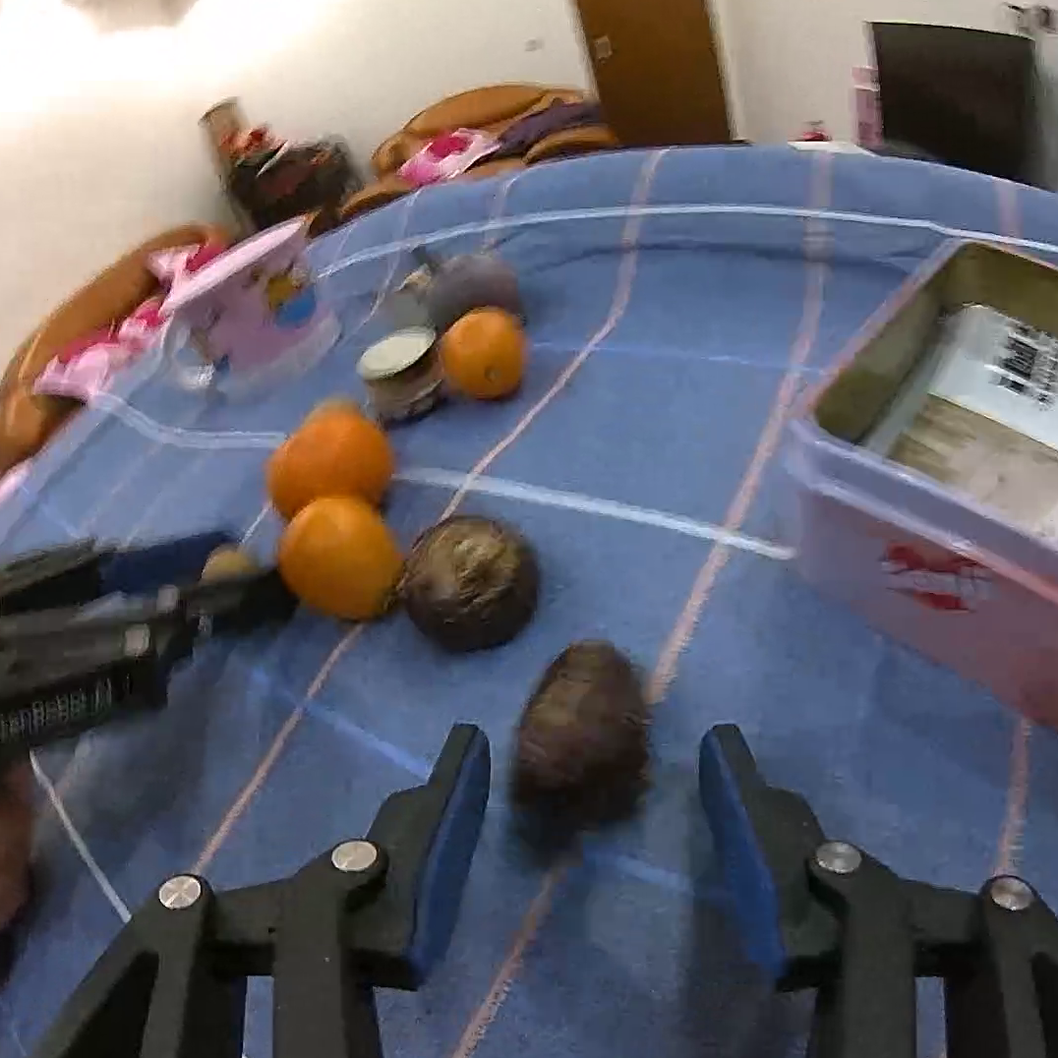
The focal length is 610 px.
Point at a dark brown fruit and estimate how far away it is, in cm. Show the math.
Pixel: (471, 575)
Edges: (401, 584), (538, 584)
Size in the image = 538 - 401 = 137 px
Actual size ≈ 3.6 cm
Depth = focal length * actual size / size in the image = 610 * 3.6 / 137 = 16.0 cm
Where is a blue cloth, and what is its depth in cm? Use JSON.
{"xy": [596, 1032], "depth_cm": 9.2}
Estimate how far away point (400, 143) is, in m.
2.831
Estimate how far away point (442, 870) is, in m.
0.078
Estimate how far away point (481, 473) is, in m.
0.206
